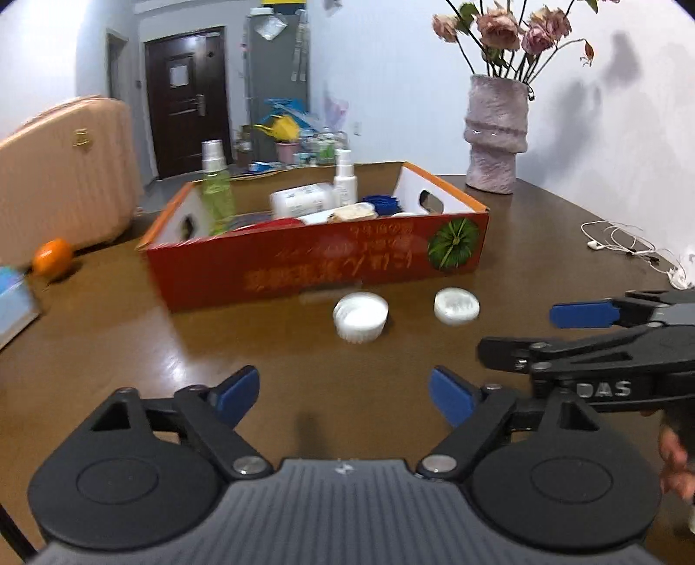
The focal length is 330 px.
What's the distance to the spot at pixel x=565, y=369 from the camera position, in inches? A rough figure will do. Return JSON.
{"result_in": 5}
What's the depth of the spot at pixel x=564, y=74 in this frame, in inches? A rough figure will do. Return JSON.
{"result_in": 19}
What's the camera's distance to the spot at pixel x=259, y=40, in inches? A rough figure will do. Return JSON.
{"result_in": 86}
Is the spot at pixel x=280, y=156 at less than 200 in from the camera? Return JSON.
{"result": true}
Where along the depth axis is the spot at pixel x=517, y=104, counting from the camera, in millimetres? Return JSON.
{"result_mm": 478}
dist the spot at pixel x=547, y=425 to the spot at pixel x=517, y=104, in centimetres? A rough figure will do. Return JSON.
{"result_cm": 63}
